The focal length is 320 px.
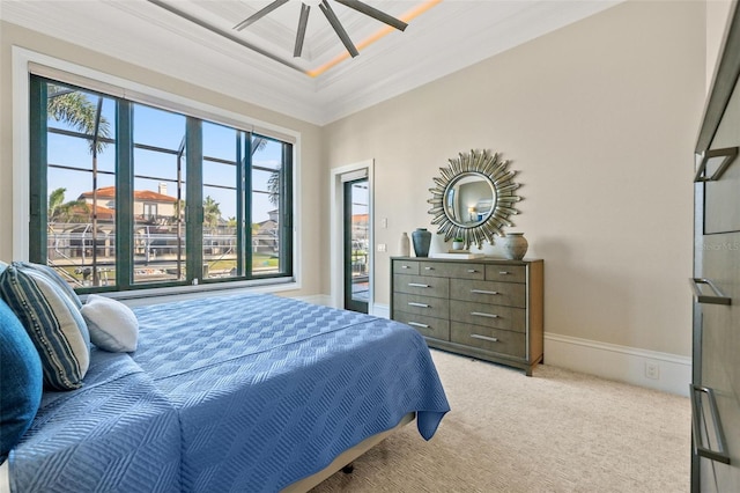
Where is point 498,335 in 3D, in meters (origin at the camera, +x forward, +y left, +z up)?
(2.73, -1.12, -0.77)

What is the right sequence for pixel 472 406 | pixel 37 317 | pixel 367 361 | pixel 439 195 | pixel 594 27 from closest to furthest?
pixel 37 317, pixel 367 361, pixel 472 406, pixel 594 27, pixel 439 195

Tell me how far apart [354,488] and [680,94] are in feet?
10.7

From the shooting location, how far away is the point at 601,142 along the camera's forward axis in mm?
2566

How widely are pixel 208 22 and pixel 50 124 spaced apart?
173cm

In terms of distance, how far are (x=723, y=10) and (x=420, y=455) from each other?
2.61m

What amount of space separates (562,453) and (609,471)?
196 millimetres

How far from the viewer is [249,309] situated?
214 centimetres

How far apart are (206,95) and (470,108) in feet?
9.99

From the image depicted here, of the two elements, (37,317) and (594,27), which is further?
(594,27)

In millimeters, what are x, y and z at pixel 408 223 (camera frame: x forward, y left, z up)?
(3906, -480, 280)

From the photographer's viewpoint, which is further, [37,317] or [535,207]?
[535,207]

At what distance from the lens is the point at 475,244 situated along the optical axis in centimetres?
329

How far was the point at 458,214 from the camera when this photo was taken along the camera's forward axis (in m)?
3.42

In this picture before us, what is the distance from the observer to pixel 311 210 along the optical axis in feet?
15.9

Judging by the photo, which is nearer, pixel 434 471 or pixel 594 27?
pixel 434 471

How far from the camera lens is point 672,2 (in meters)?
2.27

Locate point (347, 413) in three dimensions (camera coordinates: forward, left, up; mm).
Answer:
(1271, 91, -674)

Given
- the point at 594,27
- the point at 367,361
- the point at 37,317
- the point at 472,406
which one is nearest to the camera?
the point at 37,317

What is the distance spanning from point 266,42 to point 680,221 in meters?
4.08

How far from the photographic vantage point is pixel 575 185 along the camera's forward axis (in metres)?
2.70

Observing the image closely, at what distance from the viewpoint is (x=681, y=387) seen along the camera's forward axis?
2215 mm

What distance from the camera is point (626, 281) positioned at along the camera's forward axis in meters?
2.46
